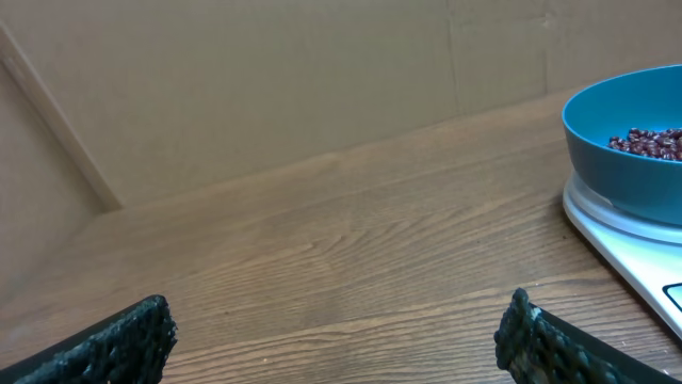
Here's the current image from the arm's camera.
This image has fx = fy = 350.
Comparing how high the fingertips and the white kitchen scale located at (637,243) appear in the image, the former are lower.
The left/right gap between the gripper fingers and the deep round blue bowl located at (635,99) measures 10.6 inches to the right.
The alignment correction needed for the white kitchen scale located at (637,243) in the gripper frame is 8.7 inches to the right and 3.0 inches down.
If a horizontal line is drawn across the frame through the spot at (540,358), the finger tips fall above it.
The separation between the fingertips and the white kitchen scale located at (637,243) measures 10.8 inches.
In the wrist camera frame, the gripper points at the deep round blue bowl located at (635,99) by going up.
